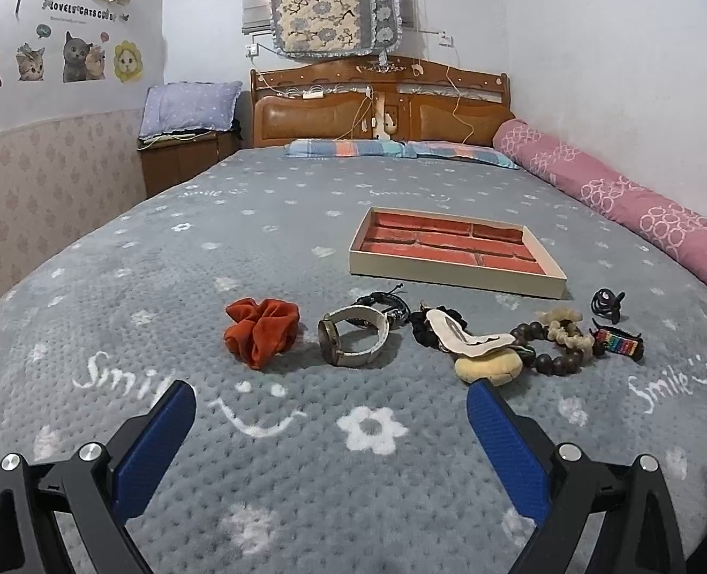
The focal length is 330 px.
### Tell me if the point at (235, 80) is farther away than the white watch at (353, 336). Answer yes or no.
Yes

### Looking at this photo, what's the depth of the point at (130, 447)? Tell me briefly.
The depth is 64 mm.

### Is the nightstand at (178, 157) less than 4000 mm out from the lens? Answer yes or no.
Yes

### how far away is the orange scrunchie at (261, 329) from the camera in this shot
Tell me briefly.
Close to 284 mm.

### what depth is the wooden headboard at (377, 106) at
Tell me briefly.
Looks like 1893 mm.

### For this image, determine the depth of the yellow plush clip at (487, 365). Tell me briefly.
257 mm or so.

